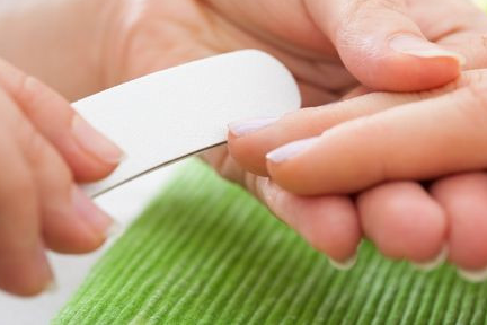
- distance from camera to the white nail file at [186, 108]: 27.3 centimeters.
